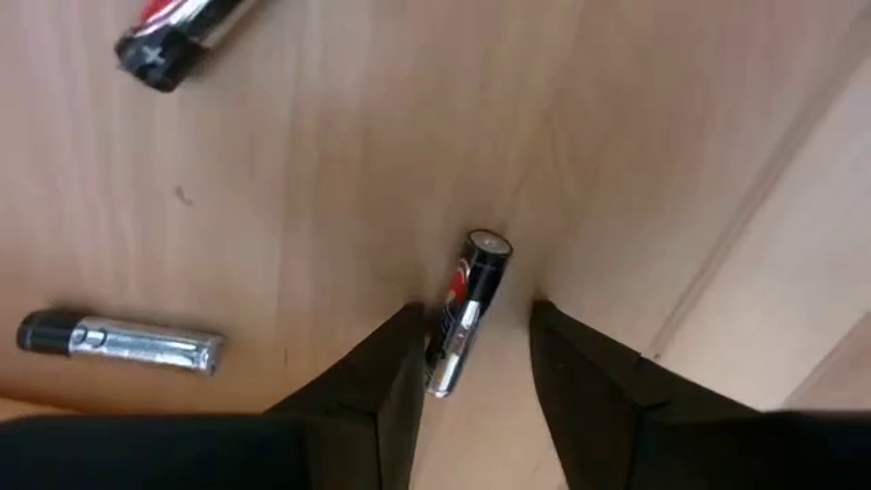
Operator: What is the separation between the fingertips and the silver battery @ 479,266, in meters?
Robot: about 0.027 m
